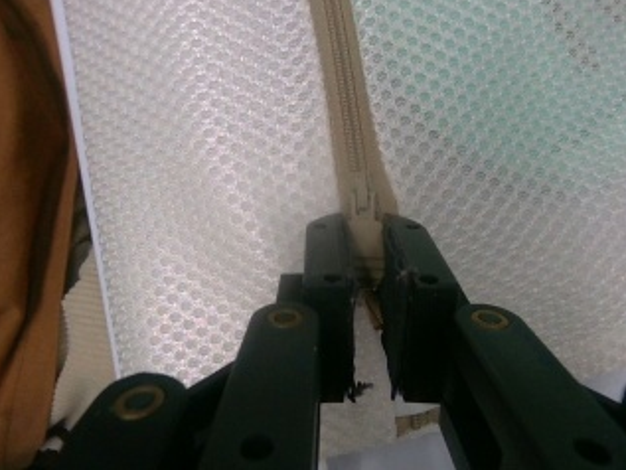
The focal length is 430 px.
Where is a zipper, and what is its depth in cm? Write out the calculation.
Position in the image: (368, 198)
Opposite edges: (332, 145), (376, 135)
Span in pixels = sqrt((376 - 332)^2 + (145 - 135)^2) = 45 px
Actual span ≈ 1.2 cm
Depth = focal length * actual span / span in pixels = 430 * 1.2 / 45 = 11.5 cm
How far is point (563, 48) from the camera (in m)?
0.14
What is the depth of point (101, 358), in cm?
19.3
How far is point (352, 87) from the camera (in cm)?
11.2
